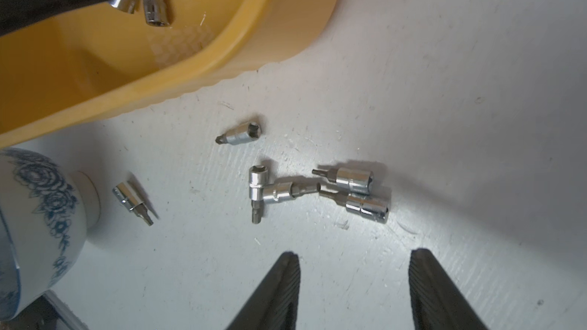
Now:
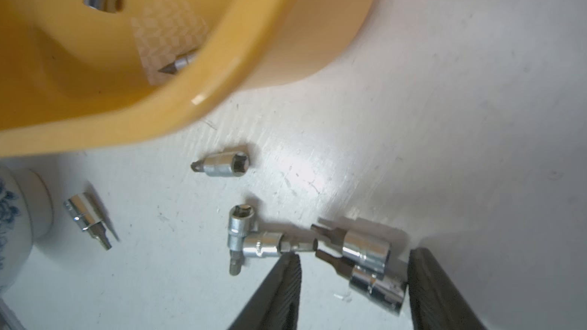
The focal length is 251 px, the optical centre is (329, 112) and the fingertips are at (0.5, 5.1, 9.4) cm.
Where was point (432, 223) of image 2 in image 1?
[401, 152]
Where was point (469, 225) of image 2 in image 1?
[427, 149]
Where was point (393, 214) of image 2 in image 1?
[372, 151]
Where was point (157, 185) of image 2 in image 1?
[188, 163]
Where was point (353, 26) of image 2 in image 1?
[327, 12]
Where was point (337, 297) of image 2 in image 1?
[338, 227]
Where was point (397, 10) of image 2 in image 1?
out of view
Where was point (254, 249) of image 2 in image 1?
[272, 196]
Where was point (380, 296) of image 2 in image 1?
[370, 211]
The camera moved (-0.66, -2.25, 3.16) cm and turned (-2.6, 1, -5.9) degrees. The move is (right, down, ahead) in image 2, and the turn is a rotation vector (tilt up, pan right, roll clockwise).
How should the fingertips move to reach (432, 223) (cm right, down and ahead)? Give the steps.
In image 1: (401, 152)
Lens distortion: small
Without the rotation = (401, 152) rotated by (2.6, -1, 5.9) degrees = (392, 147)
Parallax in y = 147 - 223 = -76 px
Pixels from centre = 147 - 112 = 35 px
Depth = (focal length * move down - pixels from centre * move ahead) / parallax = (251 * (-2.25) - 35 * 3.16) / (-76) = (-564.75 - 110.6) / (-76) = -675.35 / (-76) = 8.9 cm
Right of the camera: about 3.6 cm
Down from the camera: about 3.7 cm
From the fingertips = (right, down, depth) - fingertips = (3.6, 3.7, 8.9) - (0.5, 5.1, 9.4) = (3.1, -1.4, -0.5) cm
Between the fingers? maybe
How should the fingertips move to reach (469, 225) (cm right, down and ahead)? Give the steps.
In image 1: (427, 149)
Lens distortion: small
Without the rotation = (427, 149) rotated by (2.6, -1, 5.9) degrees = (418, 147)
Parallax in y = 147 - 225 = -78 px
Pixels from centre = 147 - 112 = 35 px
Depth = (focal length * move down - pixels from centre * move ahead) / parallax = (251 * (-2.25) - 35 * 3.16) / (-78) = (-564.75 - 110.6) / (-78) = -675.35 / (-78) = 8.7 cm
Right of the camera: about 4.8 cm
Down from the camera: about 3.6 cm
From the fingertips = (right, down, depth) - fingertips = (4.8, 3.6, 8.7) - (0.5, 5.1, 9.4) = (4.3, -1.5, -0.7) cm
Between the fingers? maybe
